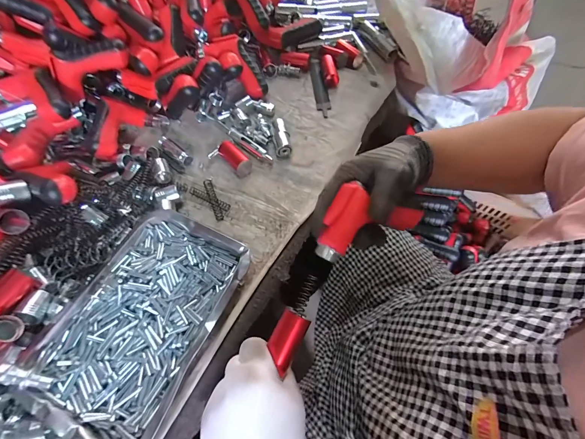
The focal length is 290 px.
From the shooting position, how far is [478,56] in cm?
54.7

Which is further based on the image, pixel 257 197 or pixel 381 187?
pixel 257 197

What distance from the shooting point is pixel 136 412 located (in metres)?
0.30

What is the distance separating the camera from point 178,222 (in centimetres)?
40.2

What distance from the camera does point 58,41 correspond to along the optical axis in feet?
1.47

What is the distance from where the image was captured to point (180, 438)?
32.0cm

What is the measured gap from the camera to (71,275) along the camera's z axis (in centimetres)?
37.3

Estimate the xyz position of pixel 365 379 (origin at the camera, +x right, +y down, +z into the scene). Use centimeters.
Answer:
(7.7, 17.0, 30.2)

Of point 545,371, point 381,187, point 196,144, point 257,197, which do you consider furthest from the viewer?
point 196,144

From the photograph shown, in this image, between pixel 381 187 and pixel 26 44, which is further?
pixel 26 44

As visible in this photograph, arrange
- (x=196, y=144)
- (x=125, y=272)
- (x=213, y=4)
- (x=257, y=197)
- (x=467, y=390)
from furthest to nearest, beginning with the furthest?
(x=213, y=4), (x=196, y=144), (x=257, y=197), (x=125, y=272), (x=467, y=390)

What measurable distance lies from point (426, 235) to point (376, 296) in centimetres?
21.9

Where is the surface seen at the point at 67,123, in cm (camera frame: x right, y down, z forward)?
(-35.7, -15.2, 45.3)

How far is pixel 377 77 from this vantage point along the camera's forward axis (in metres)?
0.58

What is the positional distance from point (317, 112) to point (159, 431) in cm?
52.6

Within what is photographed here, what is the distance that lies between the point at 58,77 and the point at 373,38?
619 millimetres

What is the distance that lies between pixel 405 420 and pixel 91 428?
30.7 centimetres

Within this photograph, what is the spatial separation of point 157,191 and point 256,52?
1.297 ft

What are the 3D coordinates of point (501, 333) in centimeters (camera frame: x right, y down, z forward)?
(14.2, 7.7, 19.4)

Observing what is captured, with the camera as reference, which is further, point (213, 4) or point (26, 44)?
point (213, 4)

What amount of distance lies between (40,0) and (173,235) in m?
0.47

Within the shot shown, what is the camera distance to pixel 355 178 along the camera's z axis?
296 mm

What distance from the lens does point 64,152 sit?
497 mm
